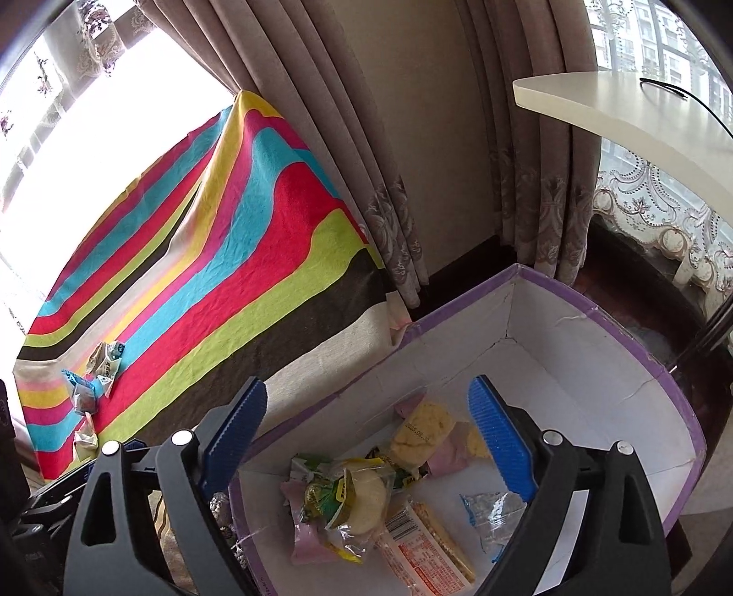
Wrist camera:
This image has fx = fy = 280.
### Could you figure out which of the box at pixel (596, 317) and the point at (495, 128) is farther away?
point at (495, 128)

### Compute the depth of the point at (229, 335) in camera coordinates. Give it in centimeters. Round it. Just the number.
23

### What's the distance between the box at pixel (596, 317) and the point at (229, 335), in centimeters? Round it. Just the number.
31

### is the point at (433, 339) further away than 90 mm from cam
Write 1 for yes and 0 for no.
1

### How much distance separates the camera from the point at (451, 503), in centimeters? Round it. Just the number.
20

